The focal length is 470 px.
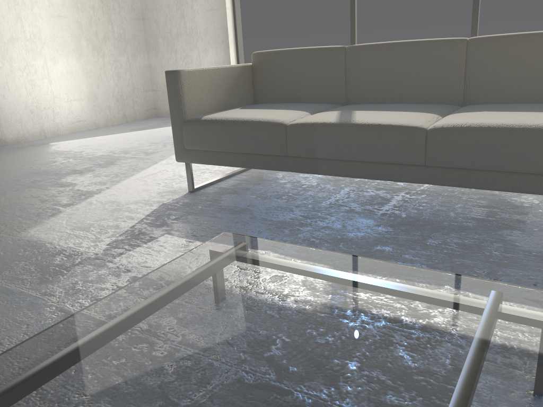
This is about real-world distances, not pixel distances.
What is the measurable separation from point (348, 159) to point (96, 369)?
1299 millimetres

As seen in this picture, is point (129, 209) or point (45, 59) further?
point (45, 59)

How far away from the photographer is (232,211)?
202 centimetres

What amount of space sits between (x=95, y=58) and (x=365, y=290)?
4.73 meters

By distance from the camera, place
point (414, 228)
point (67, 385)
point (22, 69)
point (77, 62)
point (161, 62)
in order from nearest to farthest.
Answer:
point (67, 385) → point (414, 228) → point (22, 69) → point (77, 62) → point (161, 62)

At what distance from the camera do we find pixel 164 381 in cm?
68

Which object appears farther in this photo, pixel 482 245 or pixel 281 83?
pixel 281 83

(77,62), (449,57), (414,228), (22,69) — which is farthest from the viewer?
(77,62)

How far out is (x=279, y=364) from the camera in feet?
2.32

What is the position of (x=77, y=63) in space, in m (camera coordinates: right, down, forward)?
(-1.94, -1.40, 4.69)

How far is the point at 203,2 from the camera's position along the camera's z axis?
4.80 m

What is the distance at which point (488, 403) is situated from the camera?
1.99ft

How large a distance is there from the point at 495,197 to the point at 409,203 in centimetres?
37

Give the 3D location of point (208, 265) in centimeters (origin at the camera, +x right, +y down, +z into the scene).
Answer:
(-14, 14, 106)

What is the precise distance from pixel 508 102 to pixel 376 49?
0.64m

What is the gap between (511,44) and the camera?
193 centimetres

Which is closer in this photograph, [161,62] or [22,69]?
[22,69]

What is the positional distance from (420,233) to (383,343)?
39.0 inches

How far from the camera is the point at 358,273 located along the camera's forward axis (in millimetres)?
979

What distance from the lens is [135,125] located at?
16.3 ft

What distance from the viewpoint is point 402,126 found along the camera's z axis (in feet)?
5.50

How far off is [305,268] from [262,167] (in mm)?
1093

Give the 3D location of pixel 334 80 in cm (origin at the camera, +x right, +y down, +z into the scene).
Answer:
(32, -63, 239)
